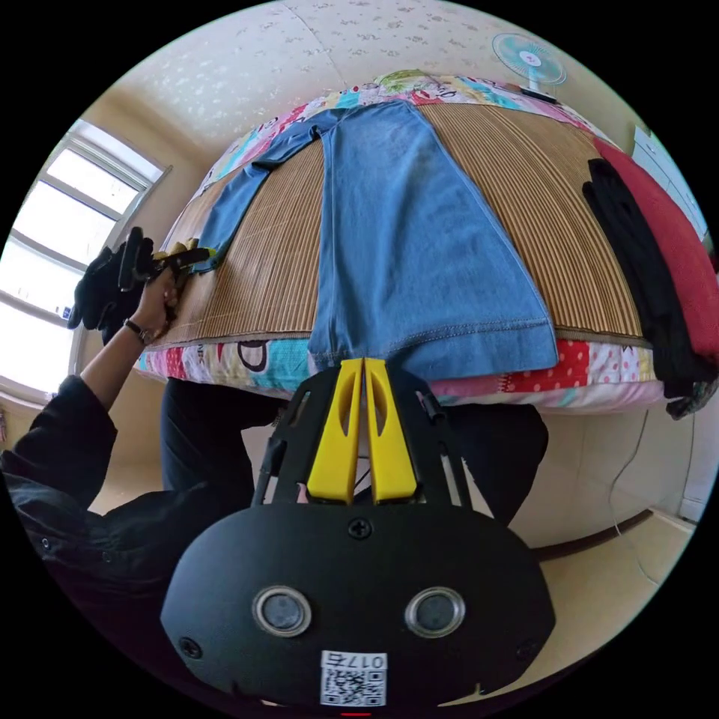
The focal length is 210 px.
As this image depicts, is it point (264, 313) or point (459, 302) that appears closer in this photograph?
point (459, 302)

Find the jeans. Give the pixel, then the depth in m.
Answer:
(419, 247), 0.203 m

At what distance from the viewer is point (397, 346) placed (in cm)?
18.2

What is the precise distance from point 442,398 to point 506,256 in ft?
0.545

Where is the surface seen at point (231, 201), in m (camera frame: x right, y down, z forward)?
(-0.336, -0.451, 0.406)

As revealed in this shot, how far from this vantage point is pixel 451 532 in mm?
42

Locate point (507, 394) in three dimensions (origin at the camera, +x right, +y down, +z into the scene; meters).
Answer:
(0.158, 0.028, 0.185)

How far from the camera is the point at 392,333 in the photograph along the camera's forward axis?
0.189 metres

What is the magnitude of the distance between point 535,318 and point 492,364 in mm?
62

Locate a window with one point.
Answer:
(45,247)

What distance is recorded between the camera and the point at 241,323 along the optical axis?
0.934 feet

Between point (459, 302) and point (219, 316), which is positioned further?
point (219, 316)

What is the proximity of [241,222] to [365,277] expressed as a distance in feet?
1.230

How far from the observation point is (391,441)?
0.243 feet

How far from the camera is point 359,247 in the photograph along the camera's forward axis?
23.3 cm

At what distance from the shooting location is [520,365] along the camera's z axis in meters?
0.153

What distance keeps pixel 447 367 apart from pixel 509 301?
0.090 meters

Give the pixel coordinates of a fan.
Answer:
(528, 56)

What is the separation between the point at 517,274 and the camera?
0.527 feet

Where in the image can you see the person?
(75, 487)
